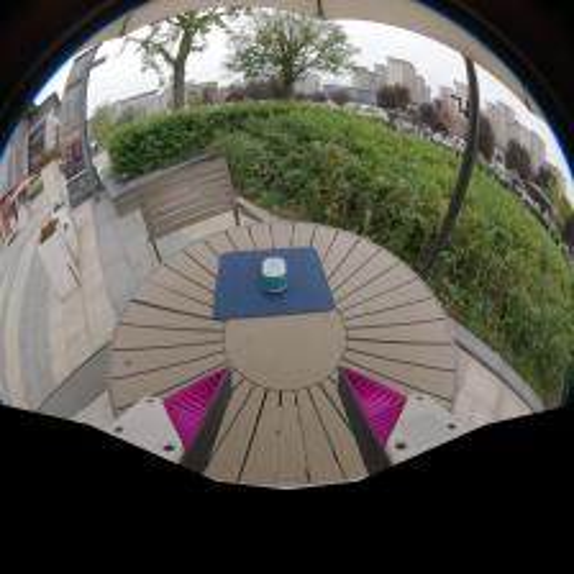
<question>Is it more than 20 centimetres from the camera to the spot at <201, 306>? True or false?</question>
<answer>True.</answer>
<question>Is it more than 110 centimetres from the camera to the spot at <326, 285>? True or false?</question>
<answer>False.</answer>
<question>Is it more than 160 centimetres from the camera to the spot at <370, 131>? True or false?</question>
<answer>True.</answer>
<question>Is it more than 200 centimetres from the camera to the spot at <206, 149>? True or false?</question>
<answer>True.</answer>
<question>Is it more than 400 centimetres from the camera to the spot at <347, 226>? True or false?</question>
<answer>False.</answer>
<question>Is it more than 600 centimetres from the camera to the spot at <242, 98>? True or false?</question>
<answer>False.</answer>
